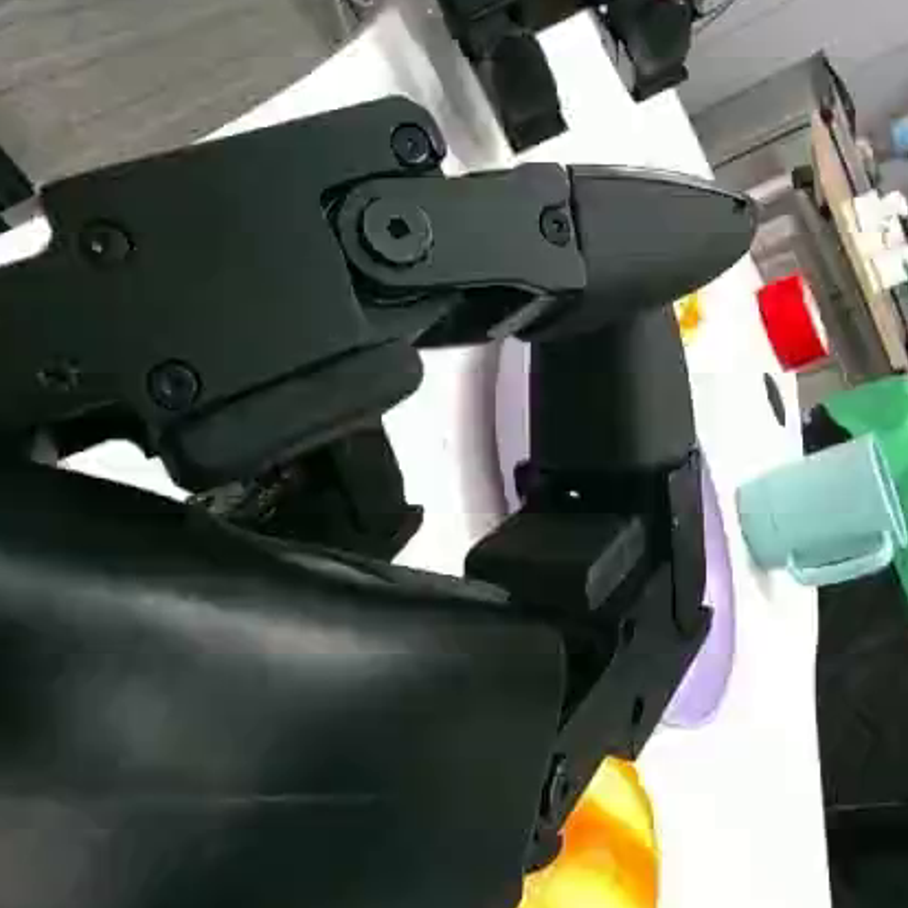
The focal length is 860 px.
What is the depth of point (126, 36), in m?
1.09
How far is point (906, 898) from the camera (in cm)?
73.1
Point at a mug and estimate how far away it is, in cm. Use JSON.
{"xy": [821, 516], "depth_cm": 55.6}
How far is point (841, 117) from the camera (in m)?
2.08
